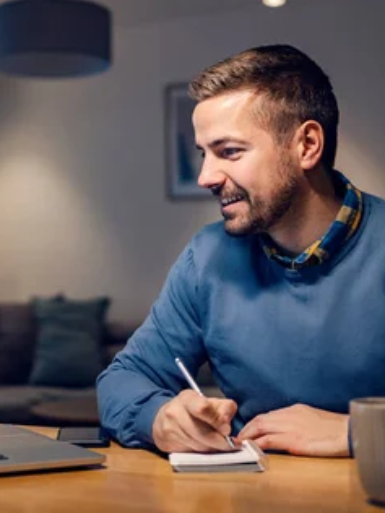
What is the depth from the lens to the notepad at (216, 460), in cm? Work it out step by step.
Edges: (168, 457), (262, 456)
True span across the line of sight ≈ 11.1 cm
Span in pixels = sqrt((262 - 168)^2 + (457 - 456)^2) = 94 px
Focal length ≈ 930 px
Depth = focal length * true span / span in pixels = 930 * 11.1 / 94 = 109.8 cm
